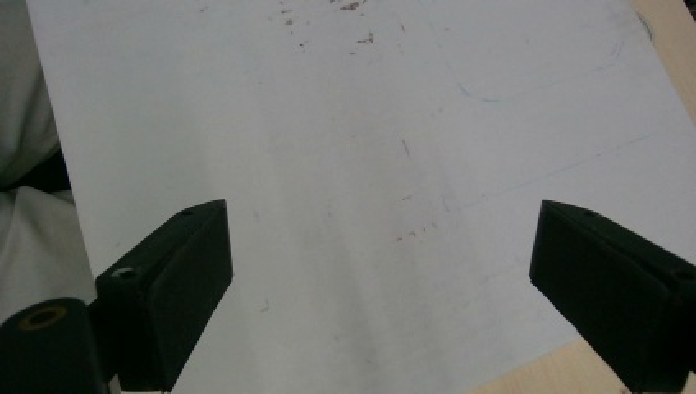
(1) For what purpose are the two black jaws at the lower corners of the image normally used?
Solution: Gripping and holding objects
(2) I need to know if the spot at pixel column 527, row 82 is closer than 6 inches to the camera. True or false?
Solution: False
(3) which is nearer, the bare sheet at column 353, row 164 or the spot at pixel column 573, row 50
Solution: bare sheet at column 353, row 164
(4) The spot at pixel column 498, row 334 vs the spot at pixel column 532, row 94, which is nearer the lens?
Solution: spot at pixel column 498, row 334
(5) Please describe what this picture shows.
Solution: Two black gripper fingers are positioned above a marked, pale sheet that lies on a light wooden surface, with some grey fabric visible at the left.
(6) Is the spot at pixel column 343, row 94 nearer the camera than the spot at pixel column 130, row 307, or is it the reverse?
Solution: spot at pixel column 130, row 307
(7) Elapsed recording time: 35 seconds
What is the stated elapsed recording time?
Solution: The elapsed recording time is 35 seconds.
